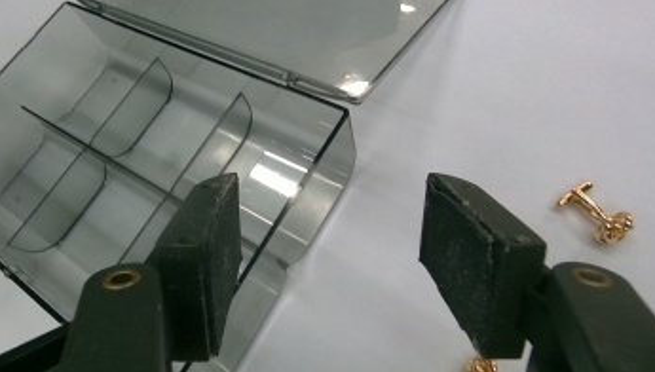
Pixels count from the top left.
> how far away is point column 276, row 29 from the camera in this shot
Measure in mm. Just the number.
245
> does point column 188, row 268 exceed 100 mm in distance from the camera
no
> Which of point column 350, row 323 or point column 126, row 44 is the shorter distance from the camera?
point column 350, row 323
